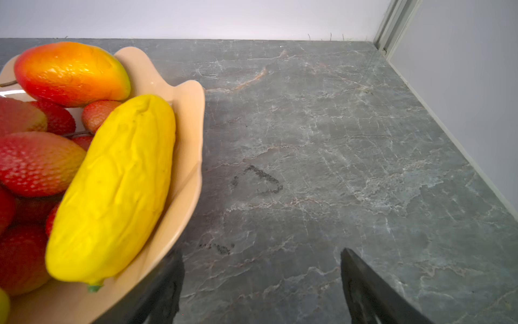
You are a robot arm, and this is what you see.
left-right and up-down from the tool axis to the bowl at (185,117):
Left: 6.0 centimetres, up: 4.7 centimetres.
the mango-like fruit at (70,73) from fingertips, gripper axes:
Left: 15.5 centimetres, up: 7.7 centimetres, forward: 10.3 centimetres.
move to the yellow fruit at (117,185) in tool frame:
Left: 7.3 centimetres, up: 3.3 centimetres, forward: 1.7 centimetres.
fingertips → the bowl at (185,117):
11.5 centimetres.
